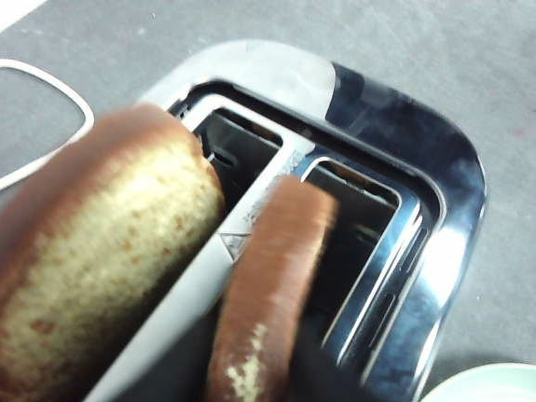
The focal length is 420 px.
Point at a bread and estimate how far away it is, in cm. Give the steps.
Pixel: (267, 318)
Endpoints: (223, 304), (298, 326)
Size in pixels = sqrt((298 - 223)^2 + (326 - 304)^2) = 78 px
Physical size ≈ 1.7 cm
Depth = focal length * physical size / size in pixels = 420 * 1.7 / 78 = 9.2 cm
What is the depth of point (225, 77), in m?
0.194
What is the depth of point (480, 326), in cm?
32.8
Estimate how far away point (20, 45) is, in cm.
48.7
